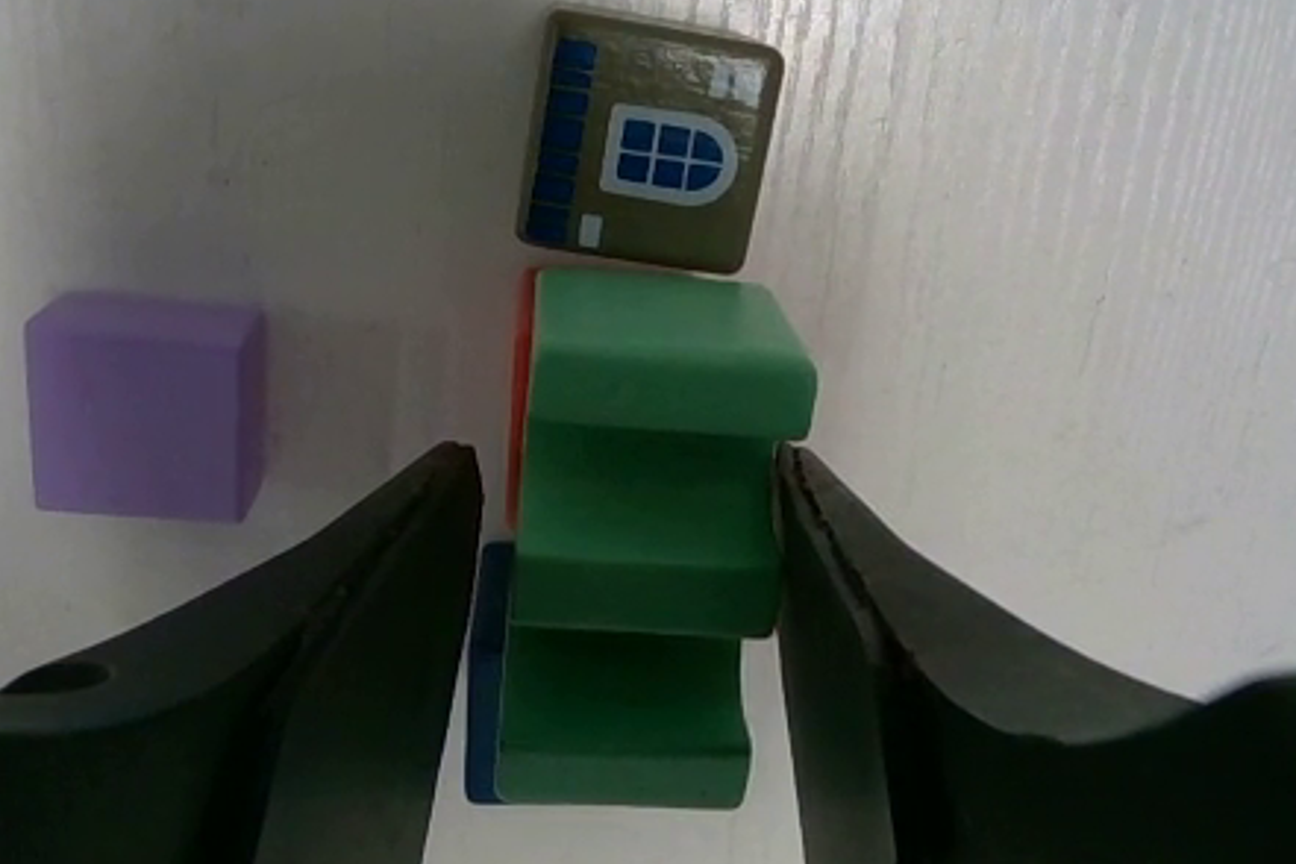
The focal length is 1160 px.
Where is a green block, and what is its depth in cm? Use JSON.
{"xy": [615, 718], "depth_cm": 13.6}
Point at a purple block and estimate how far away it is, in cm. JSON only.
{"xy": [145, 386], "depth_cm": 16.2}
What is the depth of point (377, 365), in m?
0.178
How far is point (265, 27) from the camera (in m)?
0.160
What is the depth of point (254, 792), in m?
0.071
